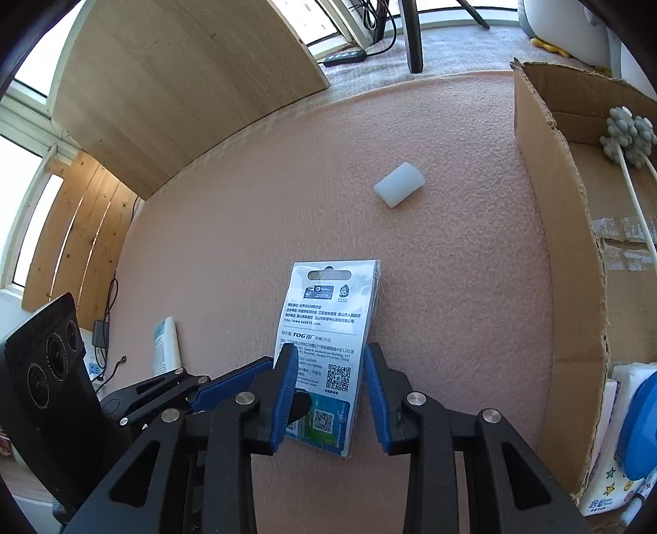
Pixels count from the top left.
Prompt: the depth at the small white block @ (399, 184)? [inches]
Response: Roughly 5.8 in from the viewpoint.

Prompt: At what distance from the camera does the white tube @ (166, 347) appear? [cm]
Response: Close to 21.7 cm.

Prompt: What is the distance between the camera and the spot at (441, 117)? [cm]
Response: Approximately 15.5 cm.

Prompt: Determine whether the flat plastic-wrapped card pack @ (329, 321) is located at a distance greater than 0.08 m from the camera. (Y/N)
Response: Y

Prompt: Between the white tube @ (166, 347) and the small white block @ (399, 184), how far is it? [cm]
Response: 25.8 cm or so.

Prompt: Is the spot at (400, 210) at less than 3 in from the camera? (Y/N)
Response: N

